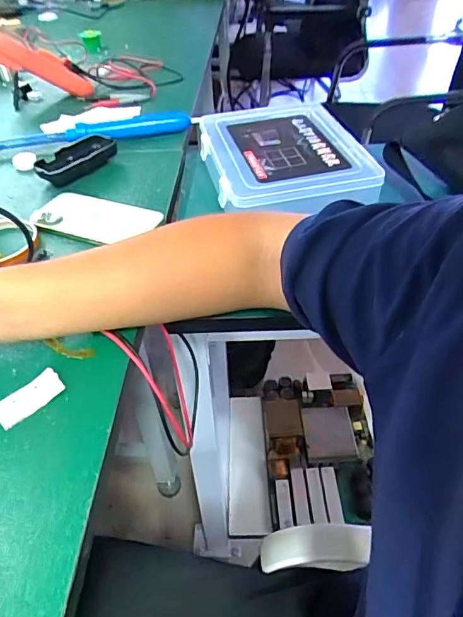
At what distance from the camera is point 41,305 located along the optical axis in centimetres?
37.1

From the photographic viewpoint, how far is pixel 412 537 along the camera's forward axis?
10.93 inches

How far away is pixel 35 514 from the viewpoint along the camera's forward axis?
310mm

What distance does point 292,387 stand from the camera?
3.488 ft

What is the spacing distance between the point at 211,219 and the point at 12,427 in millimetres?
228

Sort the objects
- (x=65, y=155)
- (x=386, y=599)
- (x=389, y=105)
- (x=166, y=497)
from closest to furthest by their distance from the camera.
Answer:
(x=386, y=599) < (x=65, y=155) < (x=166, y=497) < (x=389, y=105)

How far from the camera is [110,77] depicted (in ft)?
2.974

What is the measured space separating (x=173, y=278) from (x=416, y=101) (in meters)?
1.135

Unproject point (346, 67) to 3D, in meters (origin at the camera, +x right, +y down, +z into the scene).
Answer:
(0.443, -0.928, 1.840)

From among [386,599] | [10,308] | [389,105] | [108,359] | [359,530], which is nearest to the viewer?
[386,599]

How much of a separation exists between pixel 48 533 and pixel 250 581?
254 mm

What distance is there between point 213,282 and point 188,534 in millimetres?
905

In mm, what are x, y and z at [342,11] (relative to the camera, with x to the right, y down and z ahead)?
(498, -1337, 2149)

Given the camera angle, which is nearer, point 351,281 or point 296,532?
point 351,281

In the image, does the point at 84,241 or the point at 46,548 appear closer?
the point at 46,548

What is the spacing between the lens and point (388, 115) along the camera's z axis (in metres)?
1.236

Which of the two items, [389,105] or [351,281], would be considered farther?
[389,105]

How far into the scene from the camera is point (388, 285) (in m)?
0.314

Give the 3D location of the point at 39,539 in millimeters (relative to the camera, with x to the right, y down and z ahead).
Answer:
(-120, 144, 298)

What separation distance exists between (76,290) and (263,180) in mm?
245

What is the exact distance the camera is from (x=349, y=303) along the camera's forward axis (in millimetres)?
340

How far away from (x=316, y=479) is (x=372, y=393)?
2.021 feet

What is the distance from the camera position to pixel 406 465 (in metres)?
0.287
